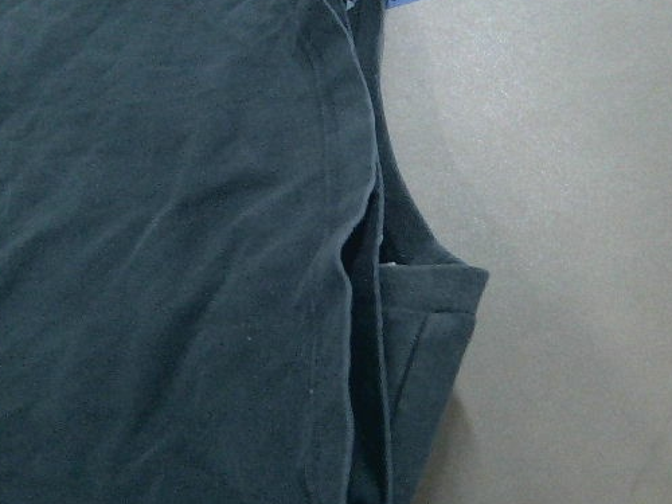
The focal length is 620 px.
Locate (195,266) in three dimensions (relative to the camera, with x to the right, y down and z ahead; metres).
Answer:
(-0.057, 0.006, 0.249)

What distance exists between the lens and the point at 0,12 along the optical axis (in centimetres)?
34.4

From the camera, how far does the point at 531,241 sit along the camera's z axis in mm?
246

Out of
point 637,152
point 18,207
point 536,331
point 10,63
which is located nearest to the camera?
point 536,331

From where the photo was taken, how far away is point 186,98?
0.965 ft

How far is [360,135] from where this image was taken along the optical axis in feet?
0.859

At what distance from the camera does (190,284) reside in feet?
0.805

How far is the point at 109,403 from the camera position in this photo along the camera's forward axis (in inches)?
8.94

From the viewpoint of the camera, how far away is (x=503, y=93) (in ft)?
0.908

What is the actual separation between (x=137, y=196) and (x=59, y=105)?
0.077m

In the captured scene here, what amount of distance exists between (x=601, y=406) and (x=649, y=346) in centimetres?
2.8

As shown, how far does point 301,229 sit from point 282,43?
105 millimetres

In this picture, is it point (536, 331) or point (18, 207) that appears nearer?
point (536, 331)

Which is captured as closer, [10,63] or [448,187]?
[448,187]

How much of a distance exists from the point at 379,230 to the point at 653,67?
0.468ft

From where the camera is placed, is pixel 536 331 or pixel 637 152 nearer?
pixel 536 331

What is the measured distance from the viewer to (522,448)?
21.4cm

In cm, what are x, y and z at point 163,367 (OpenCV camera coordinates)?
(-6.5, 4.4, 23.1)

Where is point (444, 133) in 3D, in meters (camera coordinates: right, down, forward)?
(0.047, -0.051, 0.273)

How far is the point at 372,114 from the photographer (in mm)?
264

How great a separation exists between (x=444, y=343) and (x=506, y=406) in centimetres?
3.7

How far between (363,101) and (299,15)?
69mm

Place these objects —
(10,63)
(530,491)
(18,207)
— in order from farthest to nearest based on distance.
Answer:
1. (10,63)
2. (18,207)
3. (530,491)
